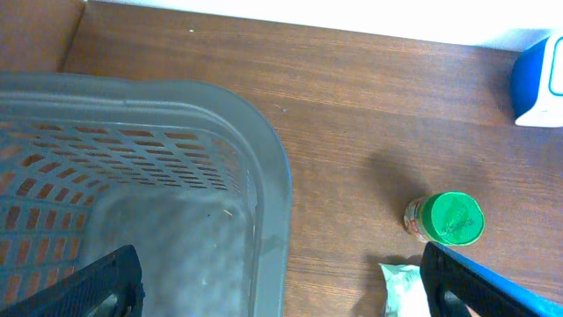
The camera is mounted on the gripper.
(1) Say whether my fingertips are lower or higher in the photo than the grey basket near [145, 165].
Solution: Lower.
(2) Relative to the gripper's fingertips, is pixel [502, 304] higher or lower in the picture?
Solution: Lower.
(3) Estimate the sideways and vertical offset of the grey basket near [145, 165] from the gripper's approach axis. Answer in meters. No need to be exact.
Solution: 0.15 m left / 0.07 m down.
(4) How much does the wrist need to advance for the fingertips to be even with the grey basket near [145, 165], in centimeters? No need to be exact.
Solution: 21 cm.
